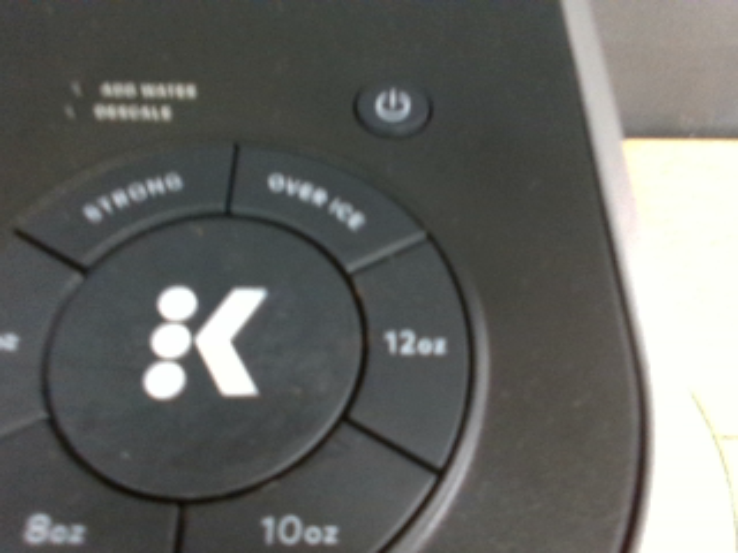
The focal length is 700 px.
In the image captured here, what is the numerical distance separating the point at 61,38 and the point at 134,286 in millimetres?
53

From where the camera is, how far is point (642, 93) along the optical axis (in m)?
0.518

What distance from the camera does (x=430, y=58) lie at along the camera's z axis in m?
0.118

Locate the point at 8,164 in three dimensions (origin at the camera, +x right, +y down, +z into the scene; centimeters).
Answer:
(-5.4, -1.6, 10.4)

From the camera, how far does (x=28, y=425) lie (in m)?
0.083

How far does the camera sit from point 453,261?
0.096m

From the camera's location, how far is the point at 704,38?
0.484 metres

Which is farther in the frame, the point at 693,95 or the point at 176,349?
the point at 693,95

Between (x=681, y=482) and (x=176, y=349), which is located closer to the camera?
(x=176, y=349)

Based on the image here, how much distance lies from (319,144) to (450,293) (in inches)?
1.27

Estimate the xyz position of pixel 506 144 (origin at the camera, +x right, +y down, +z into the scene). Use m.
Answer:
(0.019, -0.020, 0.108)

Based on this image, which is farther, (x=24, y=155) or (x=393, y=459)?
(x=24, y=155)

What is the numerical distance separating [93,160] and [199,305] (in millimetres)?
31

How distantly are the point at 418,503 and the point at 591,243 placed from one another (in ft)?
0.145

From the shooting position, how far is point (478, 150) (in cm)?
10.7

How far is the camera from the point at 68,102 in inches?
4.36

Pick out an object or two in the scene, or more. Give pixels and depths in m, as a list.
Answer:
- small power button (395, 107): 0.111 m
- button panel (220, 346): 0.088 m

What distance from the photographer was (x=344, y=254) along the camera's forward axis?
0.314 ft
